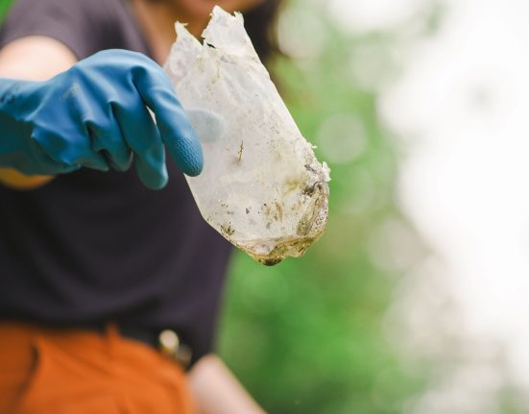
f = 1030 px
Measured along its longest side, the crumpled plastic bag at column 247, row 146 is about 19.8cm.
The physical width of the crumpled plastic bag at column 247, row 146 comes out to 9.2cm.
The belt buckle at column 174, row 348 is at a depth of 108.6cm.
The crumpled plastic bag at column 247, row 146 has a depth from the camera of 78.2cm.
